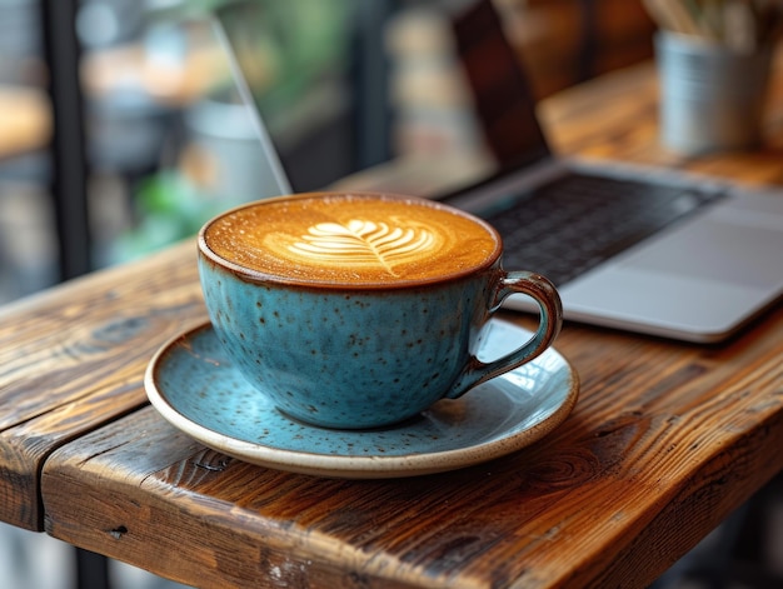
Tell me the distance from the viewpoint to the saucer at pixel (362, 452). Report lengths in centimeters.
Approximately 66.7 cm
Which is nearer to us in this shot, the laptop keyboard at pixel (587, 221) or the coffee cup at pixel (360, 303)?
The coffee cup
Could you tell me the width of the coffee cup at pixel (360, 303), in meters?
Approximately 0.088 m
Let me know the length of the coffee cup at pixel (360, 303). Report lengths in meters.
Approximately 0.135 m
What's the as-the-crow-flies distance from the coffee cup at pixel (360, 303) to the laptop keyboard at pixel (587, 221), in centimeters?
Approximately 38.1 cm
